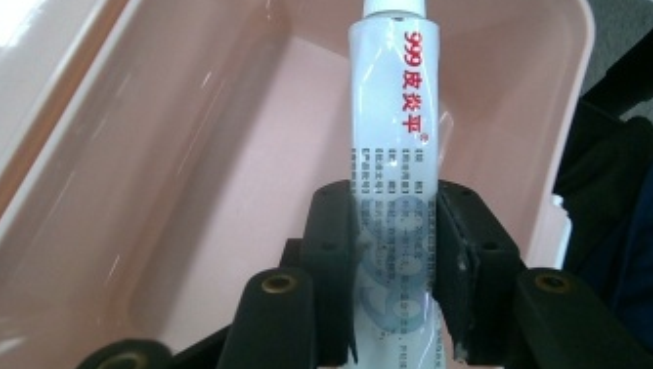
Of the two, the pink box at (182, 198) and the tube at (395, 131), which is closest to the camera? tube
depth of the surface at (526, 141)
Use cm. 17.8
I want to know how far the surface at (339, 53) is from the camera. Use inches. 11.0
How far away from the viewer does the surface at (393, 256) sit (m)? 0.096
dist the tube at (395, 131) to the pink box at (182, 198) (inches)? 7.3
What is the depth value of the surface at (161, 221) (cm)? 24.7
